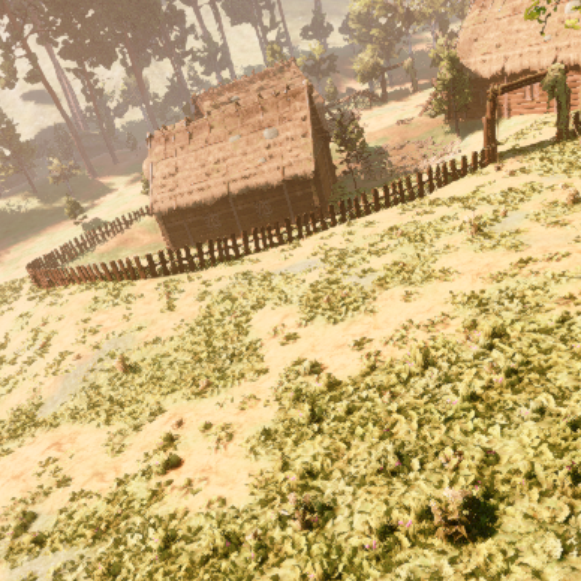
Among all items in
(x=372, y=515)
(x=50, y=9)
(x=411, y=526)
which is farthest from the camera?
(x=50, y=9)

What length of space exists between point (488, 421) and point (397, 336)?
5.57 metres

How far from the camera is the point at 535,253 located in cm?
1630

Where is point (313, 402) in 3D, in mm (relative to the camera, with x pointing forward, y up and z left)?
(12752, -3091, -607)

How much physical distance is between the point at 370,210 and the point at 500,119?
1974cm

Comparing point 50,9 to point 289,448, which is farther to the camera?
point 50,9

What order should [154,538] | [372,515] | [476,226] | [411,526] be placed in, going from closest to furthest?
1. [411,526]
2. [372,515]
3. [154,538]
4. [476,226]

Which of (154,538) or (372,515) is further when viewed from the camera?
(154,538)

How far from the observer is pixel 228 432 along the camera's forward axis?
12954mm

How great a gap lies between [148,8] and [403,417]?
74.0 metres

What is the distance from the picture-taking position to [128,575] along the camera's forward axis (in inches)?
335

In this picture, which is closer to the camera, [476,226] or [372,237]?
[476,226]

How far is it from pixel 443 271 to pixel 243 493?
35.3ft

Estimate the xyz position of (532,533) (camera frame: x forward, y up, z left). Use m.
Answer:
(6.49, -3.42, -3.36)

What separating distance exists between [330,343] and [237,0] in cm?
8582

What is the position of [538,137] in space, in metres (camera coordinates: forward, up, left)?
(30.27, 8.48, -14.14)

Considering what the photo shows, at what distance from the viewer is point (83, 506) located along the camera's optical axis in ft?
37.8

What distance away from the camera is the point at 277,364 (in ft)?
51.8

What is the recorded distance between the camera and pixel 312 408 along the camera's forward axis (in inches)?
492

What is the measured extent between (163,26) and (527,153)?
65.9 metres

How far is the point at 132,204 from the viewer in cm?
5227

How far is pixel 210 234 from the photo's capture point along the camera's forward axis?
120 ft

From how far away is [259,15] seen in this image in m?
87.3
